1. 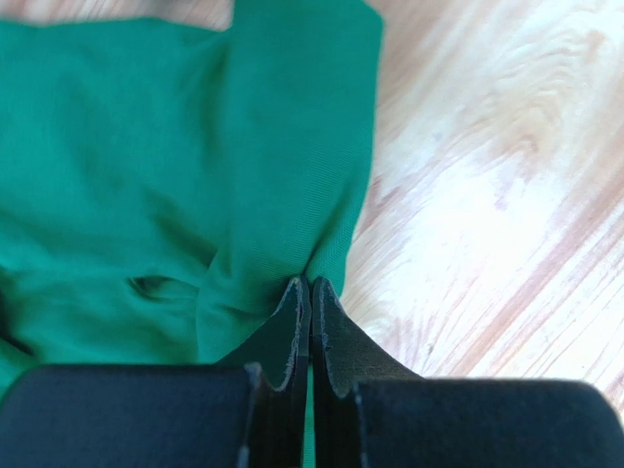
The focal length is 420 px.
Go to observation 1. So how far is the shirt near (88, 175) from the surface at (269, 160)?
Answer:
76 millimetres
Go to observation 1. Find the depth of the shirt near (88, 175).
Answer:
171 millimetres
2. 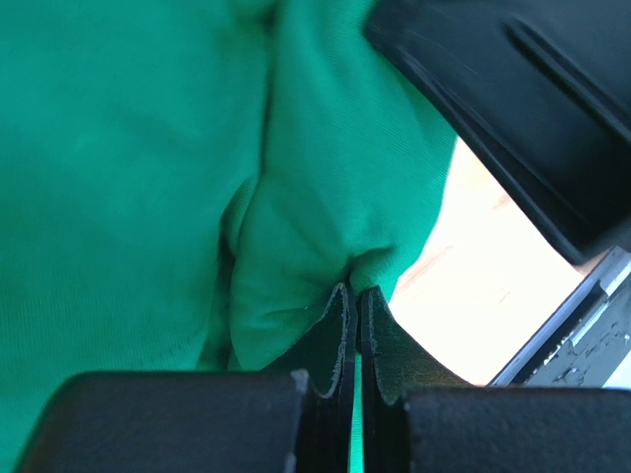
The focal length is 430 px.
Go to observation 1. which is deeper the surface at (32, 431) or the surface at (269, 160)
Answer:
The surface at (269, 160)
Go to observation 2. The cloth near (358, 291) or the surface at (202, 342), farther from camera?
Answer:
The surface at (202, 342)
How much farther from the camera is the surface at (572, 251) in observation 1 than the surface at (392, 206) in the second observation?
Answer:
41 millimetres
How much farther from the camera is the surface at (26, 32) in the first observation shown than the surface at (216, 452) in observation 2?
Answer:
140 millimetres
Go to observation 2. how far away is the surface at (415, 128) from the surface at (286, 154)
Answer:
42 millimetres
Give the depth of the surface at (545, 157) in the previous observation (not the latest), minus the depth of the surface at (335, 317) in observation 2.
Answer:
67 millimetres
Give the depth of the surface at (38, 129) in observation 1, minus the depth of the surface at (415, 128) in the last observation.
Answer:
36 millimetres
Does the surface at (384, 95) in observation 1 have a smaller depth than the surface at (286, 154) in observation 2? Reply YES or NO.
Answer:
NO
